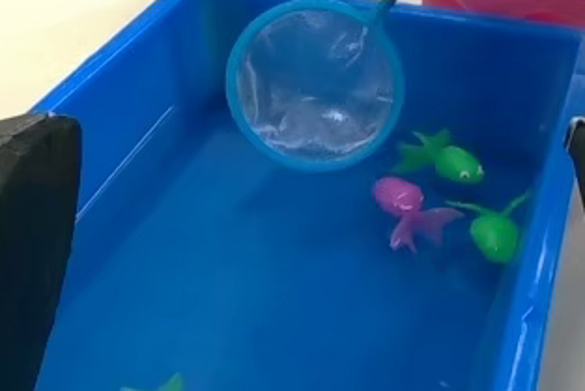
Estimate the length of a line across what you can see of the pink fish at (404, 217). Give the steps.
Real size ~ 3.0 cm
Opposite edges: (376, 200), (439, 239)
Size in the image = sqrt((439 - 376)**2 + (239 - 200)**2) = 74 px
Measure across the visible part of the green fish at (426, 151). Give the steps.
Real size ~ 3.6 cm
Opposite edges: (398, 147), (477, 160)
Size in the image = sqrt((477 - 398)**2 + (160 - 147)**2) = 80 px
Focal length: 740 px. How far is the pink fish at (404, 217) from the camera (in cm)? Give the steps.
Distance = focal length * real size / size in the image = 740 * 3.0 / 74 = 30.0 cm
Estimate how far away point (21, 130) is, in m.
0.08
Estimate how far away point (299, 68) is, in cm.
31.1
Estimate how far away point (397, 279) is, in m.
0.27
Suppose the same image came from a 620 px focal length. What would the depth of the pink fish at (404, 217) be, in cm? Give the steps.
Distance = focal length * real size / size in the image = 620 * 3.0 / 74 = 25.1 cm
